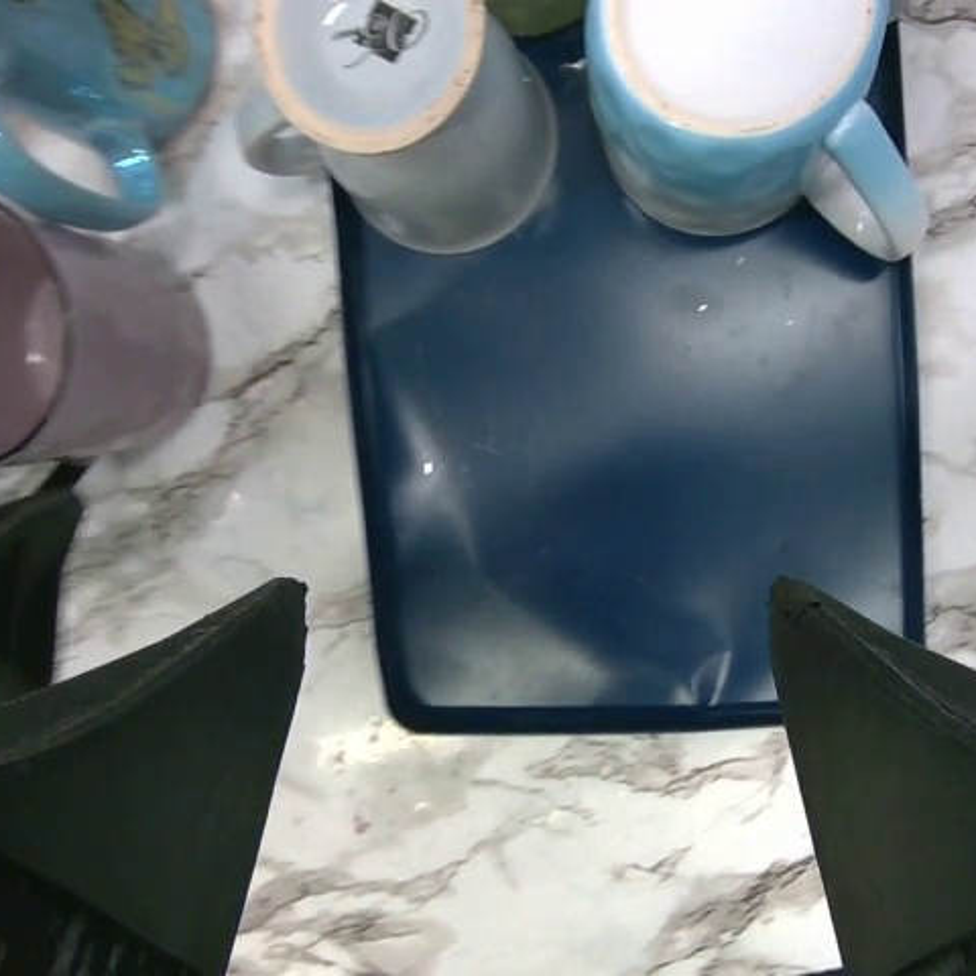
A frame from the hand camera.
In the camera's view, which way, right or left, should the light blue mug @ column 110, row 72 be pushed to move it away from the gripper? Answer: Left.
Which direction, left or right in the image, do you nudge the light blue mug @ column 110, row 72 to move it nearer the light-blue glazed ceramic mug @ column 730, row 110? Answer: Right.
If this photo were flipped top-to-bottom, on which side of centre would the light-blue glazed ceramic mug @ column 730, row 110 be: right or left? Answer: Right.
